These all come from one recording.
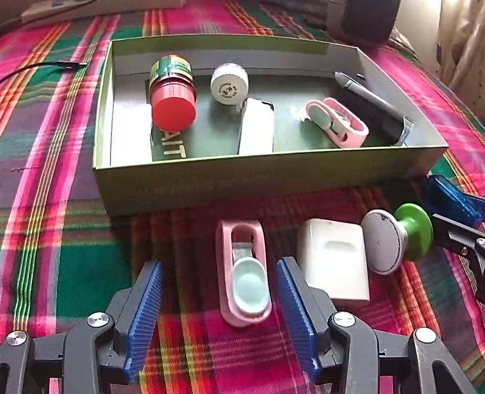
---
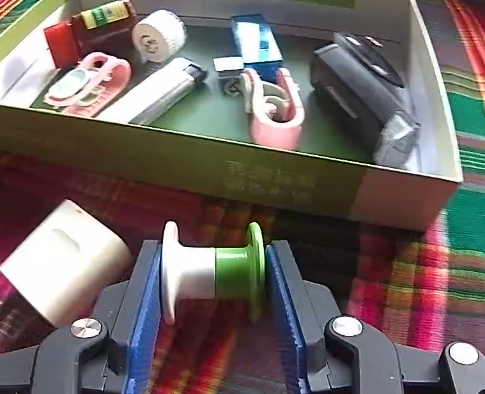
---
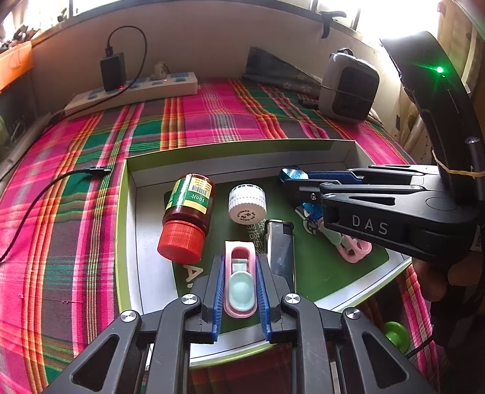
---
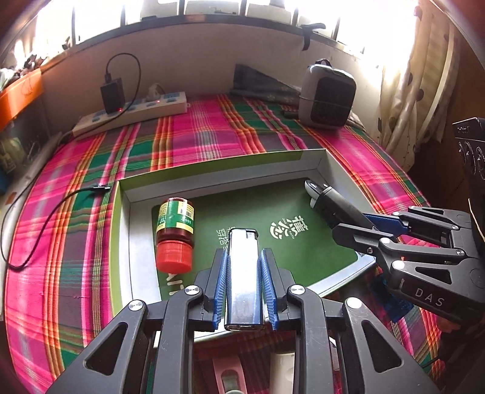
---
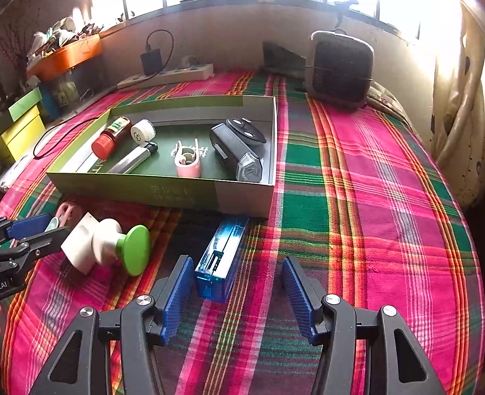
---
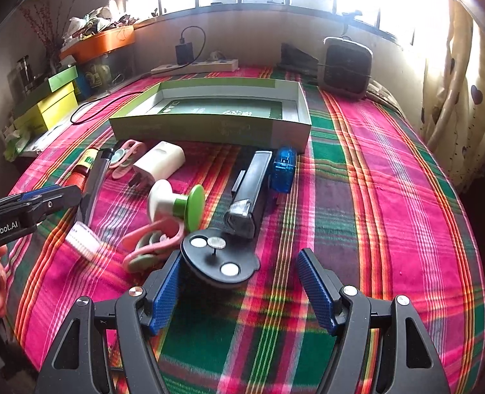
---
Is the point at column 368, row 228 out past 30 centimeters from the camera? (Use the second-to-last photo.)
No
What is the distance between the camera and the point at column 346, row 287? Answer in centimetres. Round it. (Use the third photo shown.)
13 centimeters
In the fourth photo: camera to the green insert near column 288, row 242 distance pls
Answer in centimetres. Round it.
17 centimeters
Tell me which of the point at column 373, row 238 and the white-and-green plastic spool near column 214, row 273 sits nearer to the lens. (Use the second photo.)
The white-and-green plastic spool near column 214, row 273
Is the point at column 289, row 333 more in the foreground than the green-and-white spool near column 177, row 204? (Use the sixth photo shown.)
Yes
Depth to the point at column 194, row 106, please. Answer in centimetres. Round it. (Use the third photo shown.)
28 centimeters
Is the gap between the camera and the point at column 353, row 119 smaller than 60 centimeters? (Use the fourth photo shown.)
Yes
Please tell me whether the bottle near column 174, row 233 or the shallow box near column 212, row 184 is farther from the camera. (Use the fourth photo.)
The shallow box
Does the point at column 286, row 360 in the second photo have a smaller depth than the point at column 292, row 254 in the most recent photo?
Yes
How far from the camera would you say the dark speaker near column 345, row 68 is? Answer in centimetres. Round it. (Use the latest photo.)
30 centimeters
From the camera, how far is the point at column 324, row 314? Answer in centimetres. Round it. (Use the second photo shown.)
9 centimeters
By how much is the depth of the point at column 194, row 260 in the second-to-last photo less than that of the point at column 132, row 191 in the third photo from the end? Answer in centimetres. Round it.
4 centimeters
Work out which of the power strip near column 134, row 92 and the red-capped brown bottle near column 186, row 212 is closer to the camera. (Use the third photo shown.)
The red-capped brown bottle
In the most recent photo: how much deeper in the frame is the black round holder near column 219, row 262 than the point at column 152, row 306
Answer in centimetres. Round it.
4 centimeters
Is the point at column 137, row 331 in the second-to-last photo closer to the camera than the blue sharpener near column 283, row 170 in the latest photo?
Yes
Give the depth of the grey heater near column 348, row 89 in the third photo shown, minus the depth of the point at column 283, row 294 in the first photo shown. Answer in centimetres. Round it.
17 centimeters
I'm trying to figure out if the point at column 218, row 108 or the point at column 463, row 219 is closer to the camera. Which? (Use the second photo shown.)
The point at column 463, row 219
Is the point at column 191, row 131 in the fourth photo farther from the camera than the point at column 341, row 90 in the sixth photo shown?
No
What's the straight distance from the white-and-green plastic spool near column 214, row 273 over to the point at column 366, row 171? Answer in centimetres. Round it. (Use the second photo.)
6 centimeters
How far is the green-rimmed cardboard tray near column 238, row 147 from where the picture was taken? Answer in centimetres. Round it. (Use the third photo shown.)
17 centimeters
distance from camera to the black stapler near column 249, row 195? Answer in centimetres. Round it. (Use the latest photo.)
12 centimeters
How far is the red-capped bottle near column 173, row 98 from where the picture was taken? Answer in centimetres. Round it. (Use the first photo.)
15 centimeters
